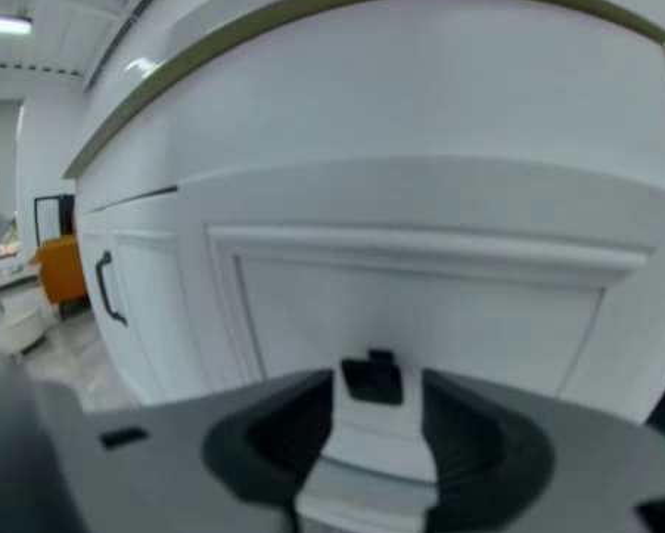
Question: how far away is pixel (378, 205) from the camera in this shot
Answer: 3.4 inches

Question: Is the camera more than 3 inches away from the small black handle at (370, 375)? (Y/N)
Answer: Y

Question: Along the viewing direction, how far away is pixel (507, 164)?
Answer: 2.5 inches

